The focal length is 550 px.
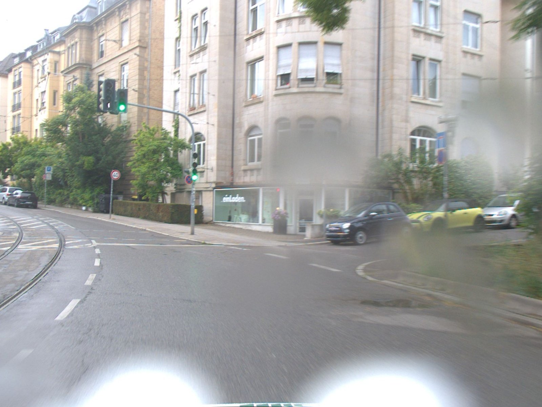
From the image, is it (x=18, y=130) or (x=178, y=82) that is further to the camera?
(x=18, y=130)

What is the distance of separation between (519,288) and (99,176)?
131 ft

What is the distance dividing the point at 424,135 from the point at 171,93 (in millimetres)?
18859

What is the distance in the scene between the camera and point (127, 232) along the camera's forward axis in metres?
26.6

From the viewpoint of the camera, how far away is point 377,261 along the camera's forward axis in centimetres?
1591

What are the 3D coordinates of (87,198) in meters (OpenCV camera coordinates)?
(-14.91, -0.38, 44.04)

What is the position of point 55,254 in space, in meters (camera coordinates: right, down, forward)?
(-6.28, 1.42, 15.75)

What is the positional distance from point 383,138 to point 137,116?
24065 mm

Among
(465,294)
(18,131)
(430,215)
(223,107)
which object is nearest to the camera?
(465,294)

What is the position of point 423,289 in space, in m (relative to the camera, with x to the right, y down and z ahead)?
(2.80, 1.49, 10.12)

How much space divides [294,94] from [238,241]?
8.92 m

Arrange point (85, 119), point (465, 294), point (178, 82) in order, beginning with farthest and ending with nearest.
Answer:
point (85, 119) > point (178, 82) > point (465, 294)

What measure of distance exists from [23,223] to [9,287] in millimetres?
21607

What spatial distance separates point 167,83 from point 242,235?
19411 mm

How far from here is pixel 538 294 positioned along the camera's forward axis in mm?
8489

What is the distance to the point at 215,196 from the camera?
32.2 metres

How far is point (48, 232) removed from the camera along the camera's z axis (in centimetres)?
2412

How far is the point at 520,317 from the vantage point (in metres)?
7.53

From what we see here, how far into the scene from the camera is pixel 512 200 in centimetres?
1641

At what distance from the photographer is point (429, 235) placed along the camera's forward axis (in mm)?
22338

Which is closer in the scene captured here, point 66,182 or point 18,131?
point 66,182

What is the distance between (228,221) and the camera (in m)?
32.7

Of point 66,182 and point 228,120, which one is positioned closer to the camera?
point 228,120
